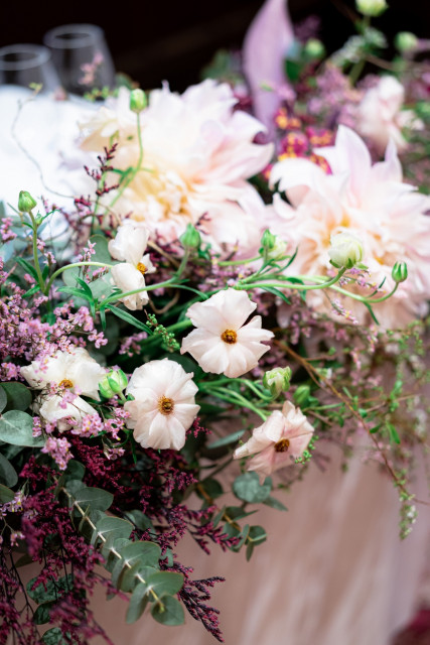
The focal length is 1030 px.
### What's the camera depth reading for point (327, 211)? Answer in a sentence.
The distance from the camera to point (327, 211) comes out to 86.6 cm.

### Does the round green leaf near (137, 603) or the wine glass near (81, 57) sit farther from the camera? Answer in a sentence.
Comparing how far the round green leaf near (137, 603) and the wine glass near (81, 57) are from the camera, the farther is the wine glass.

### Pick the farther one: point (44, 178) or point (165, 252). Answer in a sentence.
Of the two, point (44, 178) and point (165, 252), the farther is point (44, 178).

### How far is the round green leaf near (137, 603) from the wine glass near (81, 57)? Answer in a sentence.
As the crow flies, the round green leaf near (137, 603) to the wine glass near (81, 57) is 92.0 cm.

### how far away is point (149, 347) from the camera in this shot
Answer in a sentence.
The depth of point (149, 347) is 80.4 cm.

